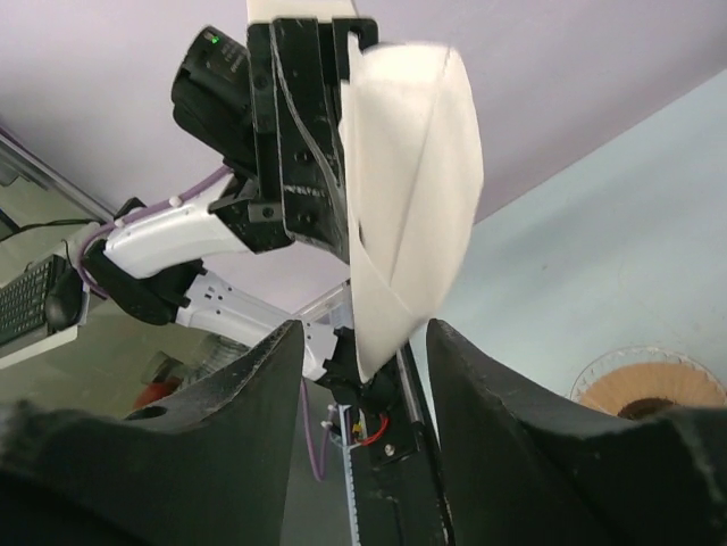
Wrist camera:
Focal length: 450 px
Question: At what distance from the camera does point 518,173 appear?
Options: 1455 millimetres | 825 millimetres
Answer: 825 millimetres

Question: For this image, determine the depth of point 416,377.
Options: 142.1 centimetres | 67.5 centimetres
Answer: 67.5 centimetres

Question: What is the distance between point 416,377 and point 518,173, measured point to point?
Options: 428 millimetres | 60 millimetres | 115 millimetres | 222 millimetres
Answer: 428 millimetres

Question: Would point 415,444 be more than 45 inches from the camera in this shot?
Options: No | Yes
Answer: No

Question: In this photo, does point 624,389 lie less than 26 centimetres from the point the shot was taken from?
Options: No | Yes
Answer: No

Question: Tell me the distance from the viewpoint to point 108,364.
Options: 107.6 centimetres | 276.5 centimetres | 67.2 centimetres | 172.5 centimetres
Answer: 172.5 centimetres

